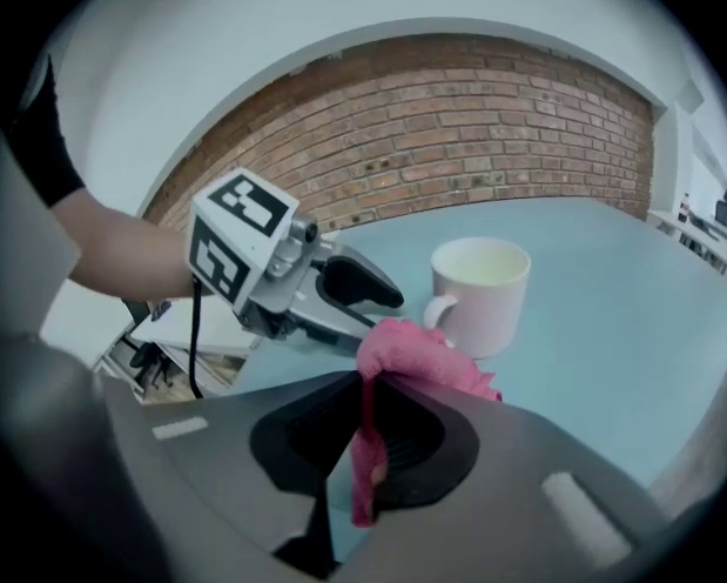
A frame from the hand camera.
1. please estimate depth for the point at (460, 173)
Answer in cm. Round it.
about 53 centimeters
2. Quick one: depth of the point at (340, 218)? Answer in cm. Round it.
about 71 centimeters
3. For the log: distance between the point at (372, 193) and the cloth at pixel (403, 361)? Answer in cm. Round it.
about 68 centimeters
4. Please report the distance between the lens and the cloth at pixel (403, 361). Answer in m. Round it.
about 0.10 meters
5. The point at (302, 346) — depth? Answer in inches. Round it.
about 10 inches
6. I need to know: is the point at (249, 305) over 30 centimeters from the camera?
no
